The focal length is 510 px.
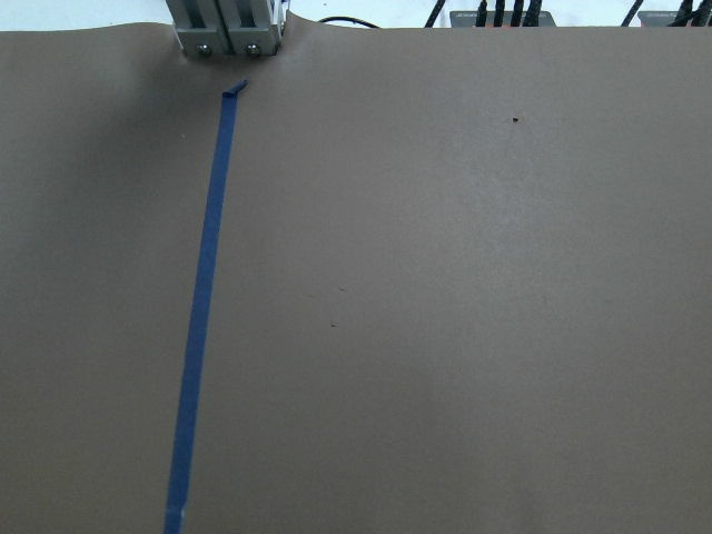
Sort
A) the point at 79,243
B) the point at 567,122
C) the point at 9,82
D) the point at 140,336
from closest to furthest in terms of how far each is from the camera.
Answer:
1. the point at 140,336
2. the point at 79,243
3. the point at 567,122
4. the point at 9,82

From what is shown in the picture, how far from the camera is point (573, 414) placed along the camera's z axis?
0.26 meters

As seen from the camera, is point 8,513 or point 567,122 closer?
point 8,513

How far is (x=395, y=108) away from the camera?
33.7cm

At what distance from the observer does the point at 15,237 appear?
1.006ft

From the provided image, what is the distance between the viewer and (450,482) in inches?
9.89

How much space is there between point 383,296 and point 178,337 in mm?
115

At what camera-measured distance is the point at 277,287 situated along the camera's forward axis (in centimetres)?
29.2

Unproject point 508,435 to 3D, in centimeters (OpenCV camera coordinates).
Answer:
(7.6, 8.6, 25.9)

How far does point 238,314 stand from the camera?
0.29m

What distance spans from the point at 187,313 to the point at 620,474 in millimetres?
238

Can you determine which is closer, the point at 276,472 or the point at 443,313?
the point at 276,472

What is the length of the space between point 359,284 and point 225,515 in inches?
5.32

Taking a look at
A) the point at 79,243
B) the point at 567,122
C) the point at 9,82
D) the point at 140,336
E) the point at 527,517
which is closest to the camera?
the point at 527,517

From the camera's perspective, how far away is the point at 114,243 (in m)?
0.30

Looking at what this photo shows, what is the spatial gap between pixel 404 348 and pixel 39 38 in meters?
0.34

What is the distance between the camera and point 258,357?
10.89 inches

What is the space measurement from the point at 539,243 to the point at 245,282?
171 millimetres

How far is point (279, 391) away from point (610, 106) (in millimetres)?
273

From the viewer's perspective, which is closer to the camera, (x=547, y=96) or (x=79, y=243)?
(x=79, y=243)

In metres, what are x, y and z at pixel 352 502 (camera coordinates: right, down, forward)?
(-0.003, 0.115, 0.249)

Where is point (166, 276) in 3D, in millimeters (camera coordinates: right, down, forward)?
(-110, 6, 295)

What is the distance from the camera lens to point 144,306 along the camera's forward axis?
0.29m
